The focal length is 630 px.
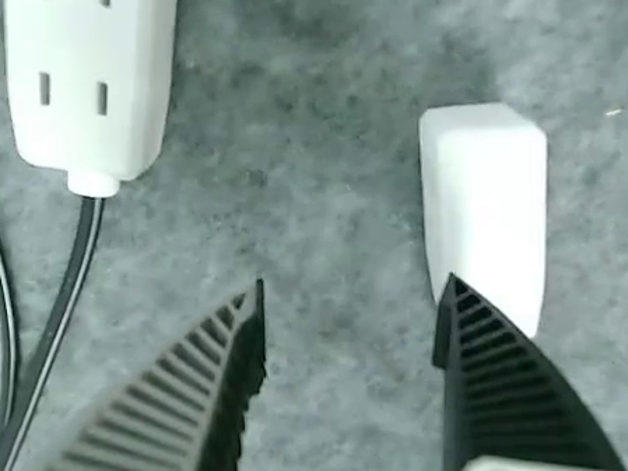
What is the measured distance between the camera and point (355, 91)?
13.3 cm

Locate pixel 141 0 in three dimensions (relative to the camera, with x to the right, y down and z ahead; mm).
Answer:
(-32, -44, 117)

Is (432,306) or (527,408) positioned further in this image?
(432,306)

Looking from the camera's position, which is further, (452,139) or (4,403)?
(4,403)

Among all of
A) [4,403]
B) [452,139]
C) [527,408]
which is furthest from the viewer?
[4,403]

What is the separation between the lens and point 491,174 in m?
0.125

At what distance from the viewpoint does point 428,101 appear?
0.439ft

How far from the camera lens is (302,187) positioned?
14.1cm

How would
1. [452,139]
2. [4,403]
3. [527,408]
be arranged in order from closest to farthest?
1. [527,408]
2. [452,139]
3. [4,403]

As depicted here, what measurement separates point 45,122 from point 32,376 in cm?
6.7

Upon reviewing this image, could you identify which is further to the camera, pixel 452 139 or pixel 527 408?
pixel 452 139

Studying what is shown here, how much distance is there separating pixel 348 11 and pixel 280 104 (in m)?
0.024

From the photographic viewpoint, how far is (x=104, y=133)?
12.7 cm

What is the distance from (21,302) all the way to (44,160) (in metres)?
0.040

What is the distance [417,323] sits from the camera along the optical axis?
0.154m

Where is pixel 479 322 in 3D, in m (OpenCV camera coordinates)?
(0.028, 0.015, 0.108)

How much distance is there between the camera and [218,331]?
0.356ft

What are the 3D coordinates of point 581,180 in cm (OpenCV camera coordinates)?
(5.9, -1.2, 14.0)

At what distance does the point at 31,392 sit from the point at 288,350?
64 millimetres

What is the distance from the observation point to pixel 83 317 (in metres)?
0.155

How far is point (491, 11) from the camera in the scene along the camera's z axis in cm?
12.7

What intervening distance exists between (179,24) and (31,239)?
60mm
